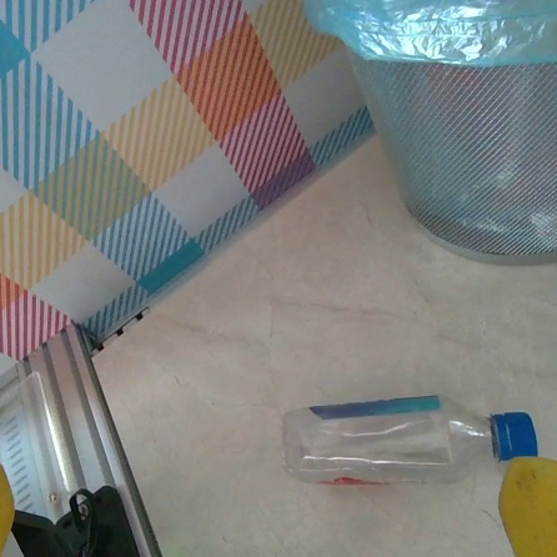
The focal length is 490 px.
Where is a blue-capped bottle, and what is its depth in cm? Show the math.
Position in the image: (390, 440)
Edge pixels: (282, 444), (534, 435)
Size in the image = √((534 - 282)² + (444 - 435)²) = 252 px
Actual size ≈ 16.3 cm
Depth = focal length × actual size / size in the image = 490 × 16.3 / 252 = 31.7 cm
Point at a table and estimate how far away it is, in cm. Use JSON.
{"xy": [265, 314], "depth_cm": 48.0}
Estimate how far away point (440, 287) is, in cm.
41.5
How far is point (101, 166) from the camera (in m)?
0.48
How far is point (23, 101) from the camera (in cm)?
41.1
